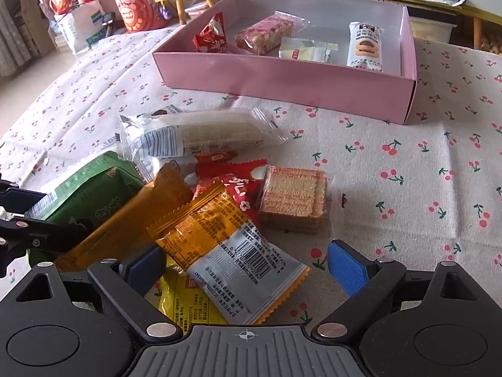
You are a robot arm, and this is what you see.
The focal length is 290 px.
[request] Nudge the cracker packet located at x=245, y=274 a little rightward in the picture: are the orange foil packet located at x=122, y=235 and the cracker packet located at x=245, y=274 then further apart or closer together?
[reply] further apart
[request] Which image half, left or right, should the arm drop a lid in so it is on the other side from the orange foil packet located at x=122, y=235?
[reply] right
